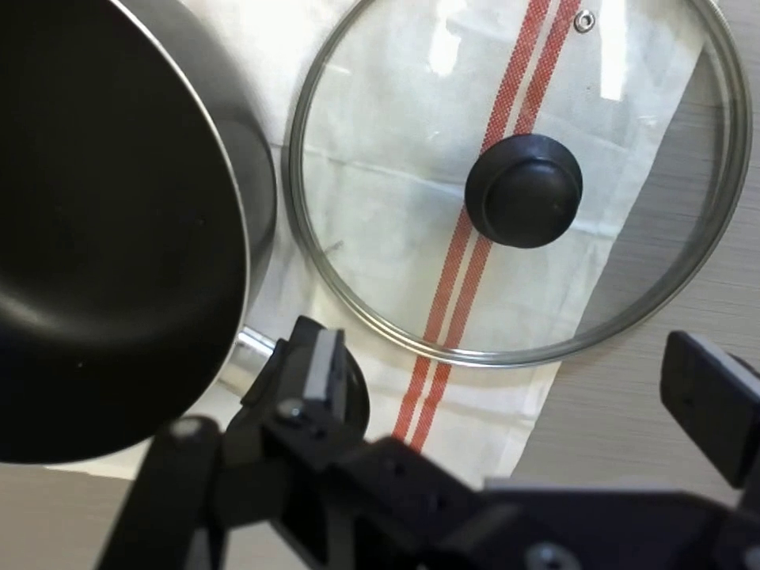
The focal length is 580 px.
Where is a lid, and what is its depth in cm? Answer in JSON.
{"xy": [519, 149], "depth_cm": 28.1}
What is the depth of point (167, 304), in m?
0.358
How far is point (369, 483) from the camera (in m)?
0.088
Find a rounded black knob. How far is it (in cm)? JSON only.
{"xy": [522, 187], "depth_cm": 27.6}
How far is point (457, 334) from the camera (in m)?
0.376
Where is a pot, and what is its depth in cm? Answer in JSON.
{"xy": [79, 188], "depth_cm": 33.9}
